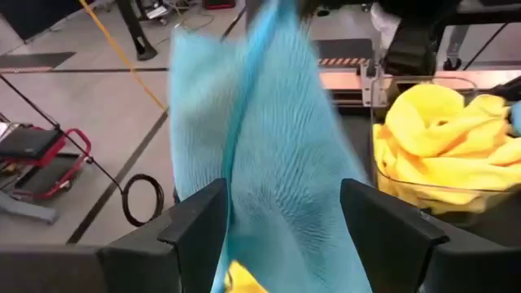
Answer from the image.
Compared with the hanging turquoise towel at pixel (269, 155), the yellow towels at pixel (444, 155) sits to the right in the photo.
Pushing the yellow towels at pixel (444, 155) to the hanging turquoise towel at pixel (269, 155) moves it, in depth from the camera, closer
